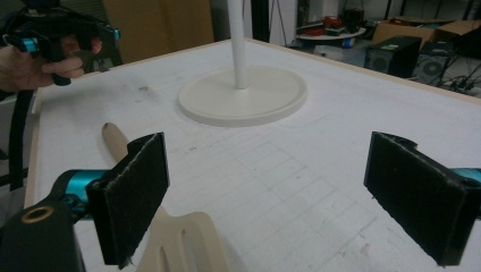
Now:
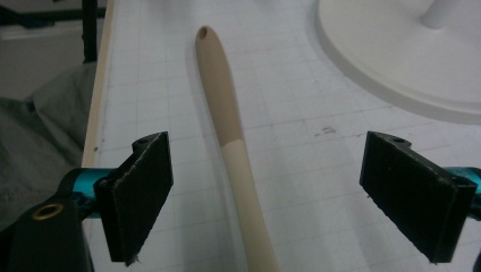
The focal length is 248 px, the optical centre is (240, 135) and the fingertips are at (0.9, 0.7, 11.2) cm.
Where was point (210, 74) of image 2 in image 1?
[112, 142]
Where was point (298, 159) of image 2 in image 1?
[176, 166]
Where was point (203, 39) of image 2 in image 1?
[106, 128]
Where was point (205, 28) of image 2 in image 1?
[107, 123]
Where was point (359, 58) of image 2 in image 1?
[204, 112]
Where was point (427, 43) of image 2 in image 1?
[240, 96]
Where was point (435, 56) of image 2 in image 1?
[245, 99]
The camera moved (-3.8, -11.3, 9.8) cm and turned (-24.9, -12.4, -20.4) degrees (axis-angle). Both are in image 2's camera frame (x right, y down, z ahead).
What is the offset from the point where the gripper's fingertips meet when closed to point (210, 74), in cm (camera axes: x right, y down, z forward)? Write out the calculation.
In image 1: (112, 142)
Lens distortion: small
Without the rotation = (112, 142) rotated by (24.9, 12.4, 20.4) degrees = (188, -5)
Parallax in y = -5 - 74 = -79 px
Pixels from centre = -5 - 135 = -140 px
Depth = (focal length · move down - pixels from centre · move ahead) / parallax = (248 · (-11.3) - (-140) · 9.8) / (-79) = (-2802.4 - (-1372)) / (-79) = -1430.4 / (-79) = 18.1 cm
Right of the camera = (x - centre x) · depth / focal length = (210 - 240) · 18.1 / 248 = -2.2 cm
Down from the camera = (y - centre y) · depth / focal length = (74 - 135) · 18.1 / 248 = -4.5 cm
Offset = (right, down, depth) - fingertips = (-2.2, -4.5, 18.1) - (0.9, 0.7, 11.2) = (-3.1, -5.2, 6.9) cm
Between the fingers? no
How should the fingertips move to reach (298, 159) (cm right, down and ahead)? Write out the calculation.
In image 1: (176, 166)
Lens distortion: small
Without the rotation = (176, 166) rotated by (24.9, 12.4, 20.4) degrees = (242, 42)
Parallax in y = 42 - 159 = -117 px
Pixels from centre = 42 - 135 = -93 px
Depth = (focal length · move down - pixels from centre · move ahead) / parallax = (248 · (-11.3) - (-93) · 9.8) / (-117) = (-2802.4 - (-911.4)) / (-117) = -1891 / (-117) = 16.2 cm
Right of the camera = (x - centre x) · depth / focal length = (298 - 240) · 16.2 / 248 = 3.8 cm
Down from the camera = (y - centre y) · depth / focal length = (159 - 135) · 16.2 / 248 = 1.6 cm
Offset = (right, down, depth) - fingertips = (3.8, 1.6, 16.2) - (0.9, 0.7, 11.2) = (2.9, 0.9, 5.0) cm
Between the fingers? no
